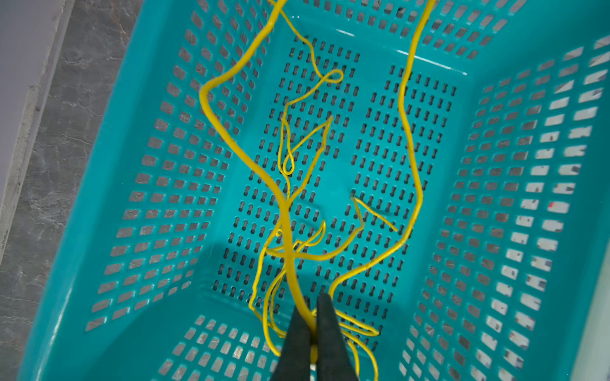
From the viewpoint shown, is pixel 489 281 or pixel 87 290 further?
pixel 489 281

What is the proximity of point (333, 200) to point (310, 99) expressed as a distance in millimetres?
95

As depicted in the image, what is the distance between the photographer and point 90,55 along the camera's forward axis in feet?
0.732

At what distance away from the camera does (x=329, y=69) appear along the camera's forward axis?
0.694 ft

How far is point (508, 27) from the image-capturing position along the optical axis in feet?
0.537

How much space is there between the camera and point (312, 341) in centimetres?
7.3

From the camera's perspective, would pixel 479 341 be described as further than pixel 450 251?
No

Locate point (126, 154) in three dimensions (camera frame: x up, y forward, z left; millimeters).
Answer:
(16, 115, 98)

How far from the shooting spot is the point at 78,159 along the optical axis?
0.220m

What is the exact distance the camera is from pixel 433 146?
0.206 m

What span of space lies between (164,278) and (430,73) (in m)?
0.287

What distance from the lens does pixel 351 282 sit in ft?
0.670

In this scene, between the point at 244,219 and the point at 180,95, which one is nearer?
the point at 180,95

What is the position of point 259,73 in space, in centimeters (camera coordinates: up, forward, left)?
(10.0, 20.2, 4.7)

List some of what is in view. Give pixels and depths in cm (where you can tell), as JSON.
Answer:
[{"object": "teal basket", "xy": [158, 148], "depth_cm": 13.1}, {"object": "yellow cable", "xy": [286, 217]}]

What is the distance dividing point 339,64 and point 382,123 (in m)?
0.069

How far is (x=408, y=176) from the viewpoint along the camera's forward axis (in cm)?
20.9

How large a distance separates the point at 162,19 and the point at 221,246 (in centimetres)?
16.7
